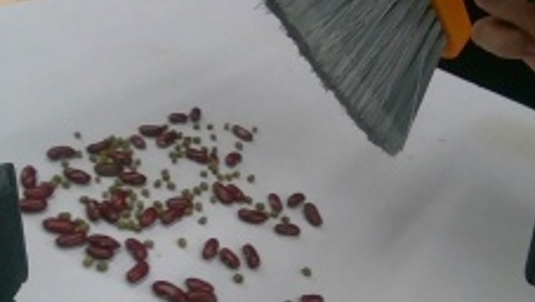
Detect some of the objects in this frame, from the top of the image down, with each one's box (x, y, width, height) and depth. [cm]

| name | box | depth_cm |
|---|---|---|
| red kidney bean | [19, 165, 19, 24] | 28.4 |
| red kidney bean | [42, 217, 36, 17] | 26.1 |
| red kidney bean | [54, 231, 33, 17] | 25.9 |

